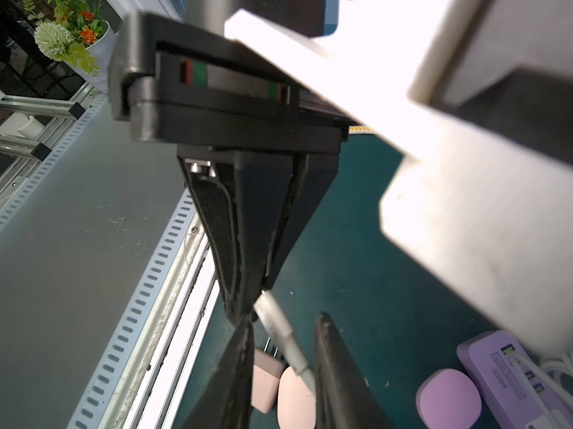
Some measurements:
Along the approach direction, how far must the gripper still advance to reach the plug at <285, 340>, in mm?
6
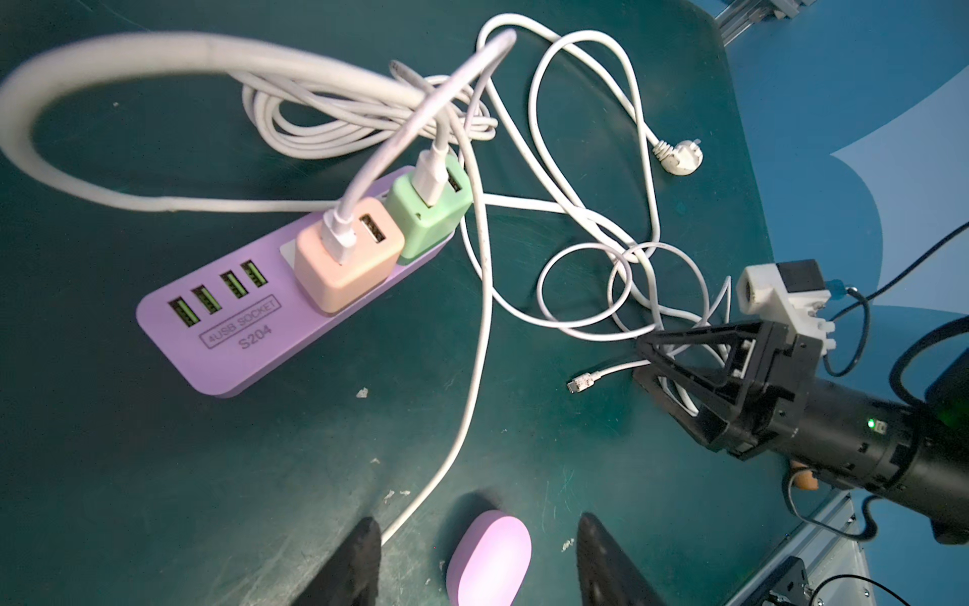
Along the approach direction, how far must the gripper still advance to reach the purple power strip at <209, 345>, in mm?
66
